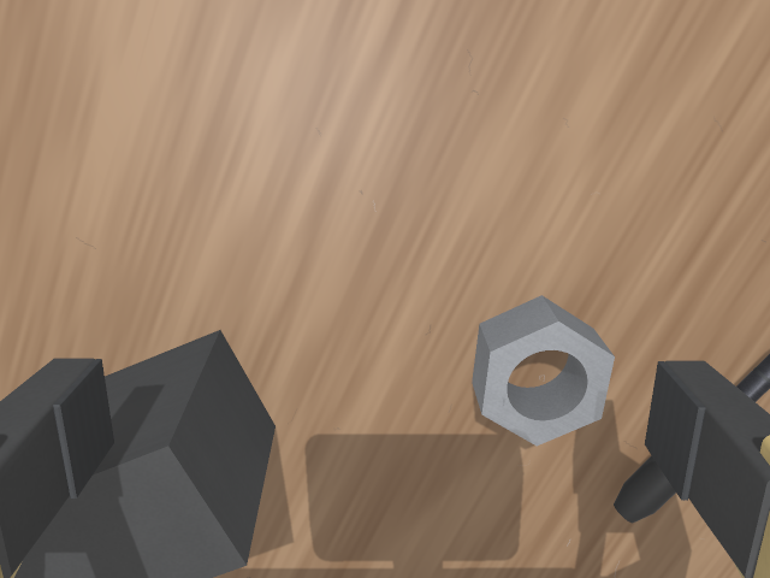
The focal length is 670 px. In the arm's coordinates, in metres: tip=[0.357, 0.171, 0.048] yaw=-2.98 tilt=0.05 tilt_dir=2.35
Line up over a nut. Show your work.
Nut: pixel (550, 399)
Going straight down, the gripper lands at: (374, 296)
Offset right in the picture ~ 0.048 m
Offset up in the picture ~ -0.028 m
Picture right, in the arm's axes = (cos(yaw), sin(yaw)) = (cos(-2.98), sin(-2.98)) = (-0.987, -0.161)
Picture up, in the arm's axes = (-sin(yaw), cos(yaw)) = (0.161, -0.987)
Move = offset right * picture right + offset up * picture up = 0.048 * (-0.987, -0.161) + (-0.028) * (0.161, -0.987) = (-0.052, 0.020) m
Goal = tip + move = (0.357, 0.171) + (-0.052, 0.020) = (0.305, 0.191) m
Length of the move = sqrt((-0.052)**2 + 0.020**2) = 0.056 m
Lined up before moving (within 0.02 m)? 0.056 >= 0.02, so no
